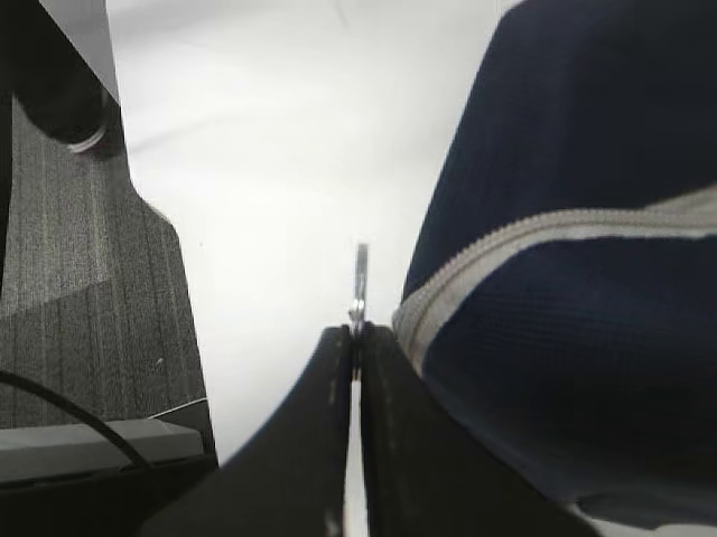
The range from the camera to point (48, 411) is 114.6 cm.
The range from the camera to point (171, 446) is 88.4 cm.
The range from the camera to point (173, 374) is 115.3 cm.
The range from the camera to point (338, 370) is 9.5 cm.
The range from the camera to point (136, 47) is 46.2 cm.
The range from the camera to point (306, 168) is 37.6 cm.
